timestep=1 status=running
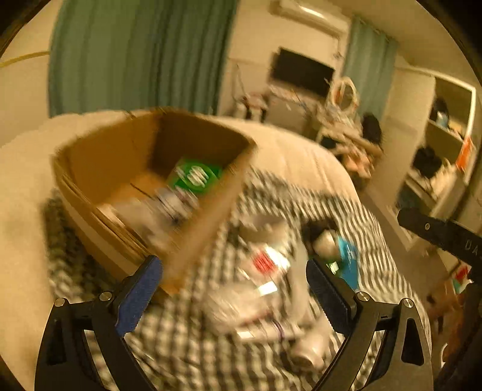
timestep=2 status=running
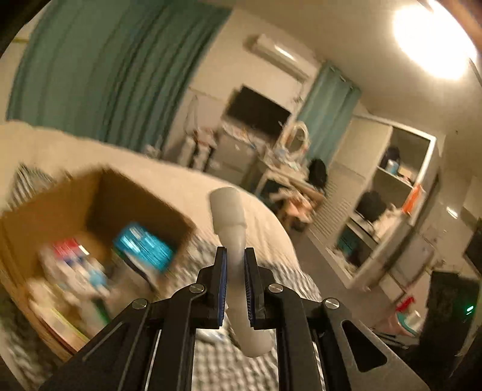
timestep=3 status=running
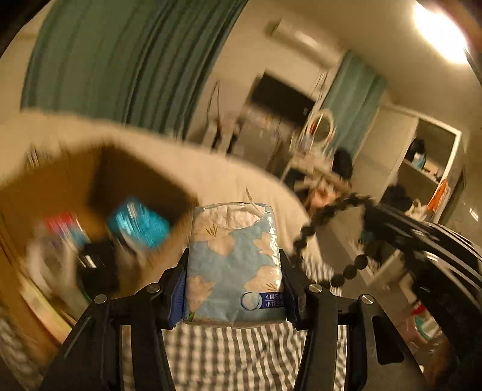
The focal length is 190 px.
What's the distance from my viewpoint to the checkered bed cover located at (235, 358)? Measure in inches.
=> 8.5 inches
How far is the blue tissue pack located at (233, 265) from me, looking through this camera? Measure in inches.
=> 3.8 inches
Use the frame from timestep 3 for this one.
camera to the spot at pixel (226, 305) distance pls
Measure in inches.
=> 3.3 inches
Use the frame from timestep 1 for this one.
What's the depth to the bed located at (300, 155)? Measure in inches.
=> 21.2 inches
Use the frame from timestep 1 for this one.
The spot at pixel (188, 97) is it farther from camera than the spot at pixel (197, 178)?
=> yes
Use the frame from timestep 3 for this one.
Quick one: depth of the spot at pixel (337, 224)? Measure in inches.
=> 91.6 inches
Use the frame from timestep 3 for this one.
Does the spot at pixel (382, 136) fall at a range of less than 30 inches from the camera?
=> no
